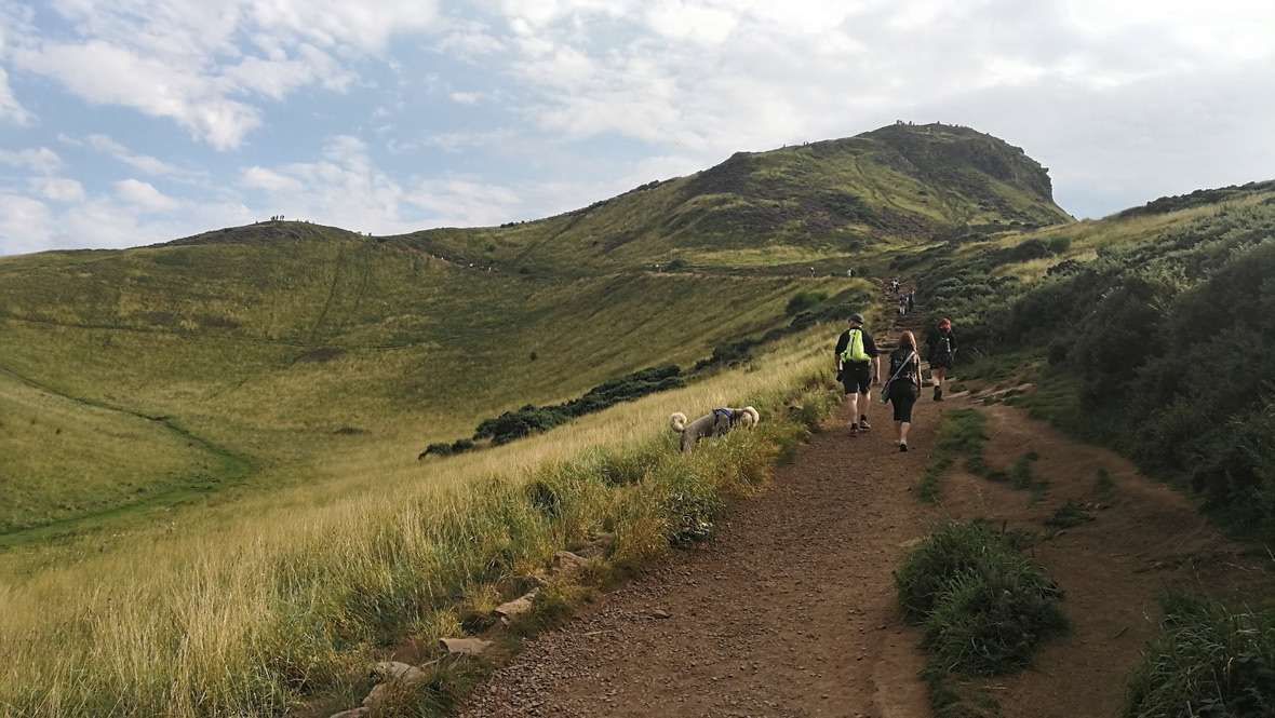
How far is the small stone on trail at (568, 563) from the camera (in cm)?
645.7
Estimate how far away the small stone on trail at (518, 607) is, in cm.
570.3
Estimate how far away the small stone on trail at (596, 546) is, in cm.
687.5
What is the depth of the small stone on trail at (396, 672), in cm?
468.8
